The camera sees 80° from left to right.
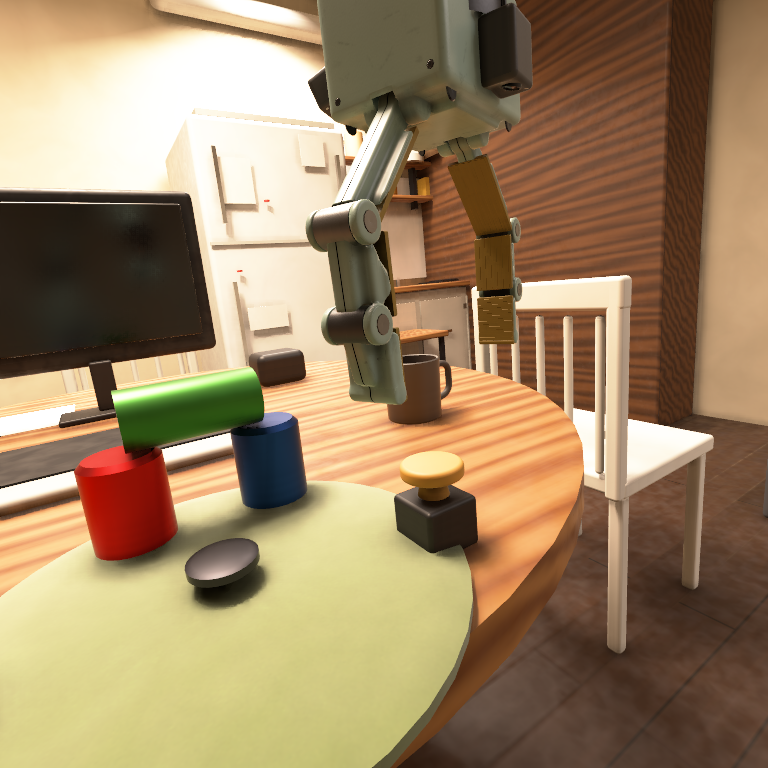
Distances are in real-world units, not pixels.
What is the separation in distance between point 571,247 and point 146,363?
2.800 meters

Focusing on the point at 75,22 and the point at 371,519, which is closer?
the point at 371,519

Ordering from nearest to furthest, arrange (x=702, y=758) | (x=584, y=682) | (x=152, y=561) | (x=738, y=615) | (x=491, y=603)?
(x=491, y=603) < (x=152, y=561) < (x=702, y=758) < (x=584, y=682) < (x=738, y=615)

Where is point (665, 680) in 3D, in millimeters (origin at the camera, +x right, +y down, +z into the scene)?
(655, 690, 1055)

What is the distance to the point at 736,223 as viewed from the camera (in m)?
2.458

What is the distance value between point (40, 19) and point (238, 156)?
4.558ft

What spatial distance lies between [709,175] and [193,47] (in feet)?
10.447

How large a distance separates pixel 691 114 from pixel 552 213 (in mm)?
805

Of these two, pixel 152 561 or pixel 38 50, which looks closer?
pixel 152 561

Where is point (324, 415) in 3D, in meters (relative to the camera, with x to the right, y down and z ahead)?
(-0.105, 0.055, 0.796)

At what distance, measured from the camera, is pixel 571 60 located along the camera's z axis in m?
2.579

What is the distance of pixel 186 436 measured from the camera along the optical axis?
0.407 m

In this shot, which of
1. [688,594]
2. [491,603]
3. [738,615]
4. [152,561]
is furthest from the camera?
[688,594]

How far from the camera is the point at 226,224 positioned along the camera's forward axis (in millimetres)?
2335

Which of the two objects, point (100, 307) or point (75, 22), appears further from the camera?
point (75, 22)

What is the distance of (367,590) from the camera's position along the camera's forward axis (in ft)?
1.020

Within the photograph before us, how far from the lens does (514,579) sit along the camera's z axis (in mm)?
325

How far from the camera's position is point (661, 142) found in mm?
2278

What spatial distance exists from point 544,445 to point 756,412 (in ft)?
9.005

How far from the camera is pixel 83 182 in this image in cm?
265.2

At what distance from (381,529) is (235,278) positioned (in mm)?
2258

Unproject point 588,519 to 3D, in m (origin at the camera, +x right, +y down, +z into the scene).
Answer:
(0.793, 0.526, 1.758)

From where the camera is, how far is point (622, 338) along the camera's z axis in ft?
3.086
